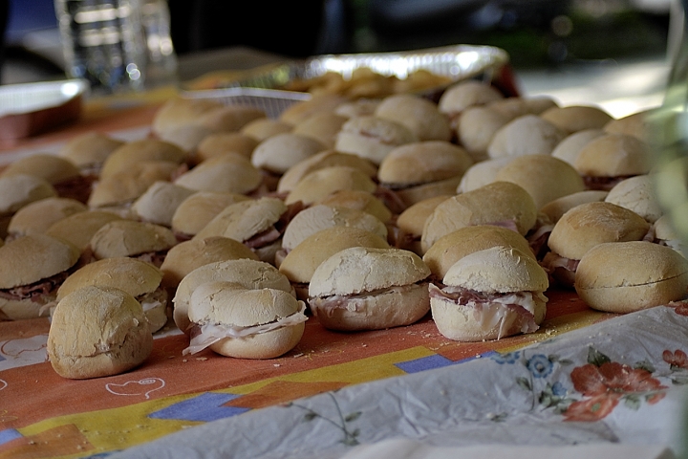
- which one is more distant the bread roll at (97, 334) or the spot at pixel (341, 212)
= spot at pixel (341, 212)
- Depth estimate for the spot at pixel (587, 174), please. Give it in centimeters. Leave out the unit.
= 95.4
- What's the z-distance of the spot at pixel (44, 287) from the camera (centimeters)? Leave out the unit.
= 86.9
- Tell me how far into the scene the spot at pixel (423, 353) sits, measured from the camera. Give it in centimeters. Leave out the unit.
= 74.1
